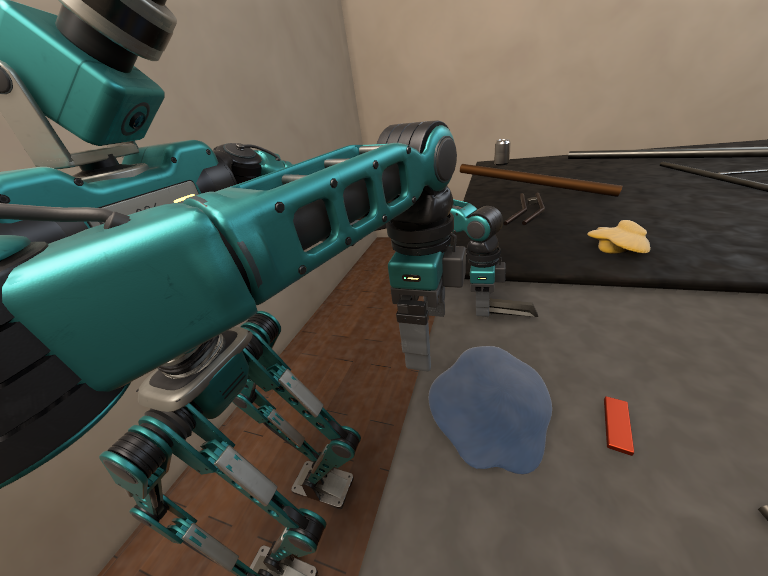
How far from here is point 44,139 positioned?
0.333m

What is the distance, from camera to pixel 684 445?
1.385ft

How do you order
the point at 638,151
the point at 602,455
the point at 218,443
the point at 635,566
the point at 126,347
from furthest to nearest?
1. the point at 638,151
2. the point at 218,443
3. the point at 602,455
4. the point at 635,566
5. the point at 126,347

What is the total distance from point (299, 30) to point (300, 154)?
2.290 ft

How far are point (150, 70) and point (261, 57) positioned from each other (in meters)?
0.649

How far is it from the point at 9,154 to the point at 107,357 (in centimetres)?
109.5

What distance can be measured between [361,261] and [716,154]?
2.219 meters

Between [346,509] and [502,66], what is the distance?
2.716 metres

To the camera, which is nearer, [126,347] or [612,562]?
[126,347]

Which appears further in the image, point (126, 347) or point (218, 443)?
point (218, 443)

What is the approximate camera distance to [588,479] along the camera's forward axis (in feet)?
1.320

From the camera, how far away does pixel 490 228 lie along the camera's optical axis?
23.16 inches

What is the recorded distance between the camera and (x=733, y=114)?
188.7 centimetres

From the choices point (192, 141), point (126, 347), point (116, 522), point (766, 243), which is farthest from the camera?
point (116, 522)

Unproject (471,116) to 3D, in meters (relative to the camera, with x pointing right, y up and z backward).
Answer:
(0.671, 1.316, -2.325)

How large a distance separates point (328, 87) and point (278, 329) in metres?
2.009

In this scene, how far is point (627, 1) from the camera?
5.834 feet

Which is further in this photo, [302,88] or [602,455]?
[302,88]

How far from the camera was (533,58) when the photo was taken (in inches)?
80.26

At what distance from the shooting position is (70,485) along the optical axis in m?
0.906

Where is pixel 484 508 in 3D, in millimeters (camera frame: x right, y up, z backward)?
(129, -284, -390)

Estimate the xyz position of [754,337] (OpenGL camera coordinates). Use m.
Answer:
(0.688, -0.092, -0.562)

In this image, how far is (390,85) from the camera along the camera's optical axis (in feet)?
7.821
